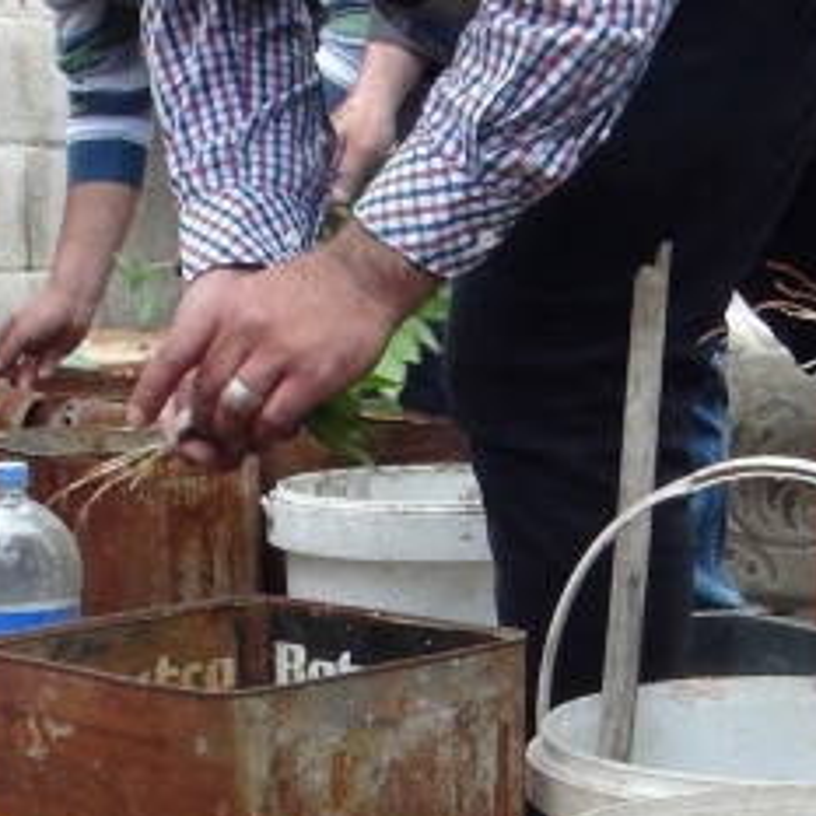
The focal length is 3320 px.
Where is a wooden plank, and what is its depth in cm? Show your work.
Pixel: (625, 499)
Edge pixels: (611, 758), (663, 243)
Size in pixels = sqrt((663 - 611)^2 + (758 - 243)^2) = 518 px
True size ≈ 30.4 cm
Distance = focal length * true size / size in pixels = 3320 * 30.4 / 518 = 194.8 cm
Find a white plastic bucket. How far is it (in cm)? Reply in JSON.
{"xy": [761, 744], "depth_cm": 212.7}
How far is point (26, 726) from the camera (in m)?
1.808
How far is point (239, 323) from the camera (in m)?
1.961
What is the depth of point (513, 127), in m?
1.908
